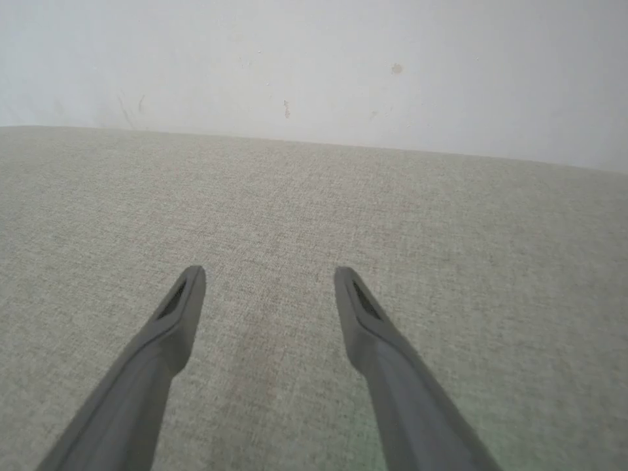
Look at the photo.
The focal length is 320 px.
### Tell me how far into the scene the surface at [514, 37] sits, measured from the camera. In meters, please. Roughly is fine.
0.31 m.

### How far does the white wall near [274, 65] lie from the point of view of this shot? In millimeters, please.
371 mm.

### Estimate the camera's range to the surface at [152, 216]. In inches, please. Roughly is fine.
7 in.

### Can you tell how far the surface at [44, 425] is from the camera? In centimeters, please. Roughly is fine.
9 cm.

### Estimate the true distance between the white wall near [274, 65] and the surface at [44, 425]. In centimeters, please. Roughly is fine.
38 cm.

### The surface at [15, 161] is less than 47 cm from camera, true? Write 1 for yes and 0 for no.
1

